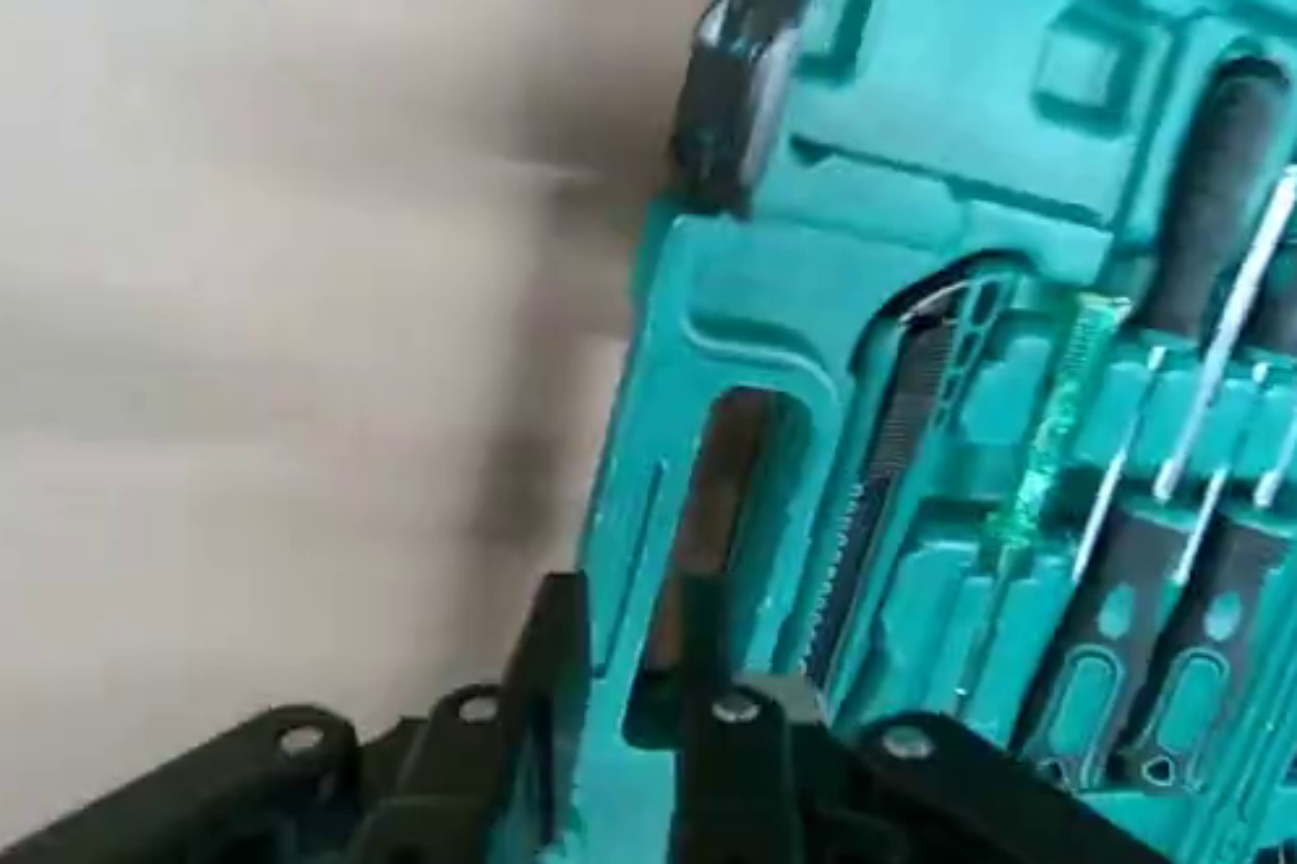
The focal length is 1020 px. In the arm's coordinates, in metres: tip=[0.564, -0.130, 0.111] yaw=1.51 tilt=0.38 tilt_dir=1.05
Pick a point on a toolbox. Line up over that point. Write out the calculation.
Toolbox: at (1073, 379)
Where the gripper would land: (524, 391)
Gap right in the picture ≈ 0.147 m
Gap up in the picture ≈ -0.007 m
Picture right, in the arm's axes = (cos(yaw), sin(yaw)) = (cos(1.51), sin(1.51)) = (0.061, 0.998)
Picture up, in the arm's axes = (-sin(yaw), cos(yaw)) = (-0.998, 0.061)
Move = gap right * picture right + gap up * picture up = 0.147 * (0.061, 0.998) + (-0.007) * (-0.998, 0.061) = (0.016, 0.146) m
Target = tip + move = (0.564, -0.130) + (0.016, 0.146) = (0.580, 0.016) m
Length of the move = sqrt(0.016^2 + 0.146^2) = 0.147 m
Lined up to begin with (within 0.02 m)? 0.147 >= 0.02, so no
